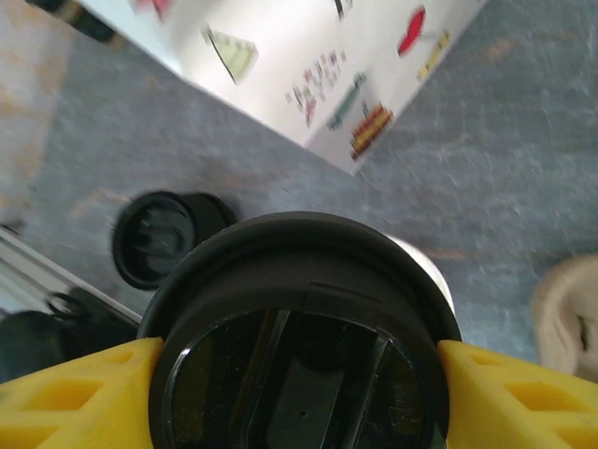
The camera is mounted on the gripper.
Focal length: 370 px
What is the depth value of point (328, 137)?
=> 25.0 cm
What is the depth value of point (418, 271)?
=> 9.1 cm
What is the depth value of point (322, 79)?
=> 19.8 cm
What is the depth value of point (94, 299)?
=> 44.3 cm
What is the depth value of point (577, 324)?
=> 23.6 cm
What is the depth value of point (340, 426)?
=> 8.6 cm
